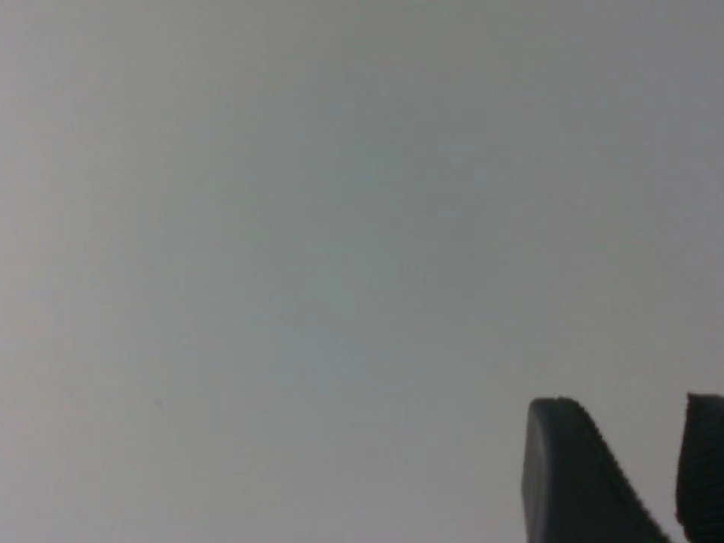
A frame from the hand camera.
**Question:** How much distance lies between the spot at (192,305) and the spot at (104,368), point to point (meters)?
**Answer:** My estimate is 0.083 meters.

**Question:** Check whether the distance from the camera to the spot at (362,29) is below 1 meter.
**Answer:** Yes.

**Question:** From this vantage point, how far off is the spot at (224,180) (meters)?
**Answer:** I'd estimate 0.467 meters.

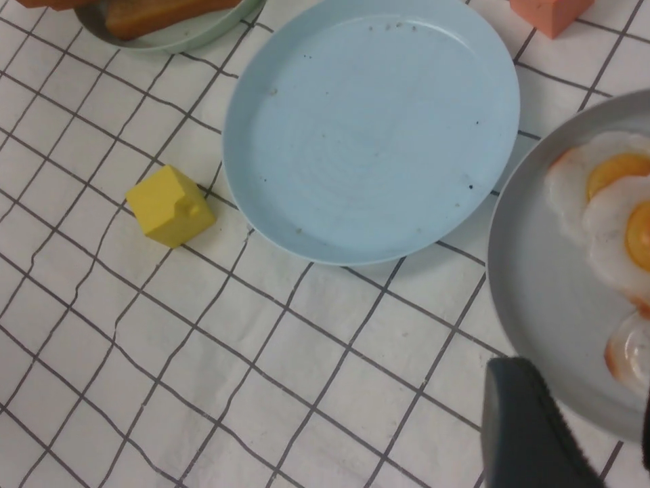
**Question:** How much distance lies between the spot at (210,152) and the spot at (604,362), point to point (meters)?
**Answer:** My estimate is 0.283 meters.

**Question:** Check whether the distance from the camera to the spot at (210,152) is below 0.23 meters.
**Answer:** No.

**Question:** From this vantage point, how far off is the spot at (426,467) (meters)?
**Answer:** I'd estimate 0.323 meters.

